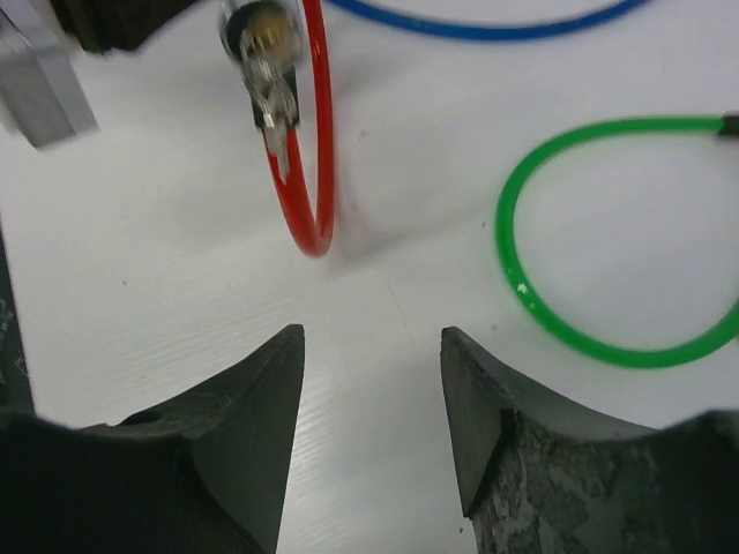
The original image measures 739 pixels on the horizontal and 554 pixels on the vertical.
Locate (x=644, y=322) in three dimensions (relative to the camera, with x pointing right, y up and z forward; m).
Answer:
(0.185, -0.028, 0.306)

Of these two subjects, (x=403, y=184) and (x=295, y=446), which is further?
(x=403, y=184)

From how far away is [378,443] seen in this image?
0.280 m

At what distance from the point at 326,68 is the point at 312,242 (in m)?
0.180

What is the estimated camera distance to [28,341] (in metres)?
0.292

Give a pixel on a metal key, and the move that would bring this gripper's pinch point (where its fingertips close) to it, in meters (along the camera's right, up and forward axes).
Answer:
(274, 110), offset (-0.030, 0.071, -0.011)

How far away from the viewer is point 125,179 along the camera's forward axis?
325 mm

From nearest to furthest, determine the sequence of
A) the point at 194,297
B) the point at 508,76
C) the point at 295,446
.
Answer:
1. the point at 295,446
2. the point at 194,297
3. the point at 508,76

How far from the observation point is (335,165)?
333 millimetres

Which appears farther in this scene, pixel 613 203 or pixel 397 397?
pixel 613 203

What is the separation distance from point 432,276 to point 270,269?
0.111 m

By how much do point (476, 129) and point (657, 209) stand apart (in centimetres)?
14.6

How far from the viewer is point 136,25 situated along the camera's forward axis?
0.185 metres

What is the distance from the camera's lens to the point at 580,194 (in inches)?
13.07

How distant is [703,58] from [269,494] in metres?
0.464

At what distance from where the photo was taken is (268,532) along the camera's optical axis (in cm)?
10.2

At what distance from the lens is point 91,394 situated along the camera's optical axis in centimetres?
28.4

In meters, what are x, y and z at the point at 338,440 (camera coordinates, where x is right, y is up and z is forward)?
(-0.021, -0.098, 0.280)
